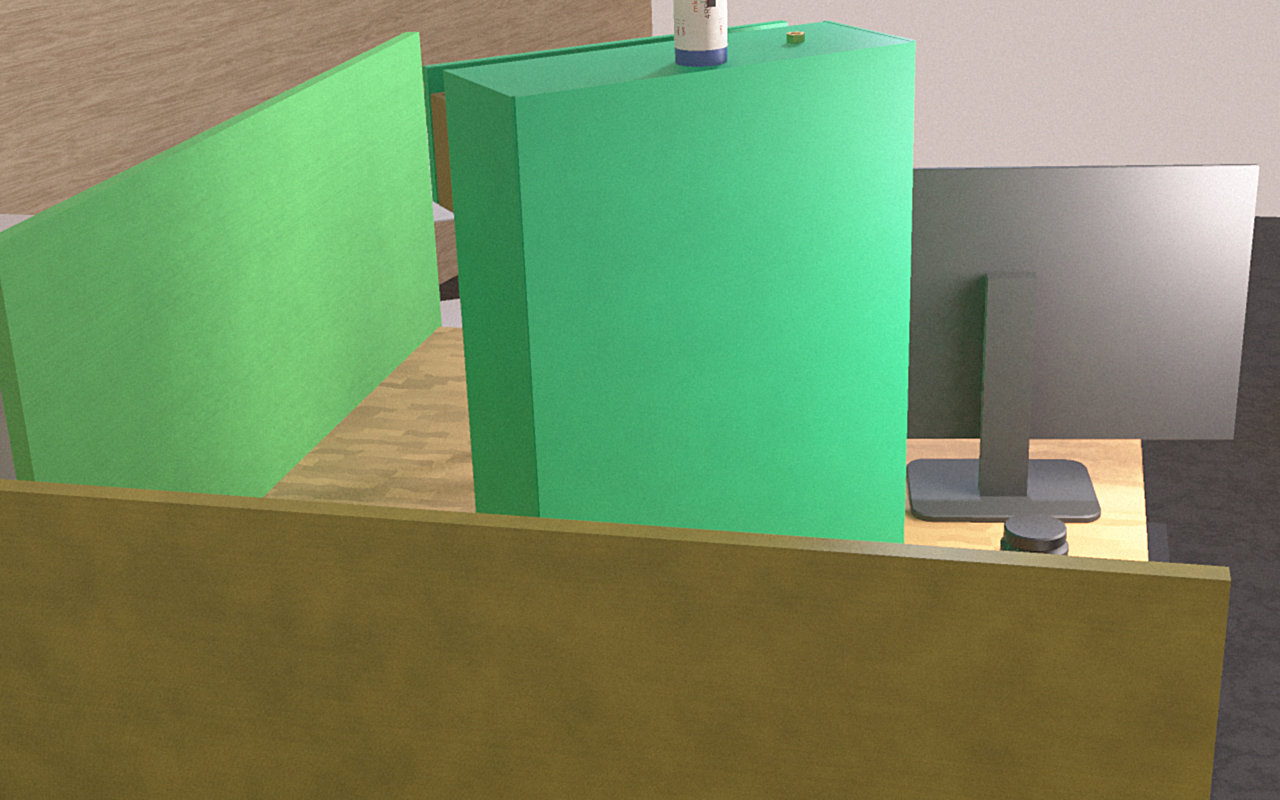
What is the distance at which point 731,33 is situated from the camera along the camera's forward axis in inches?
70.69

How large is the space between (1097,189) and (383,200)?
103.6 centimetres

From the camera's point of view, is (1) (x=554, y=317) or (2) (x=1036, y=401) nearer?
(1) (x=554, y=317)

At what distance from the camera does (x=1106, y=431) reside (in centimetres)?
209.6

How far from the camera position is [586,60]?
5.526 feet

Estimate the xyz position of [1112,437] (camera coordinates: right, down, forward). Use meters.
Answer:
(0.557, 0.044, 2.099)

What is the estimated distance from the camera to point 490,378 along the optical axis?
171.3 centimetres

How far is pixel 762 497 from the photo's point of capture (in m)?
1.801

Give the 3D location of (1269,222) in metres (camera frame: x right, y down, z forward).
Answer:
(2.096, -0.591, 5.926)

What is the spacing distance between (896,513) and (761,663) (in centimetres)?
65.6

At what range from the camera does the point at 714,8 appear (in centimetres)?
161.9

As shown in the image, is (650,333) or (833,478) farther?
(833,478)

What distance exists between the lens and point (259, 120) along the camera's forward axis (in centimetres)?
214.0

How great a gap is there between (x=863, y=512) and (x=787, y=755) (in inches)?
24.03

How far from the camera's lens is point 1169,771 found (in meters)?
1.225

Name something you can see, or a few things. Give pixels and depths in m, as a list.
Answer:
- monitor (1069, 323): 2.053 m

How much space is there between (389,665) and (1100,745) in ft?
1.712

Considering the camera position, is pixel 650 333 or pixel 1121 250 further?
pixel 1121 250
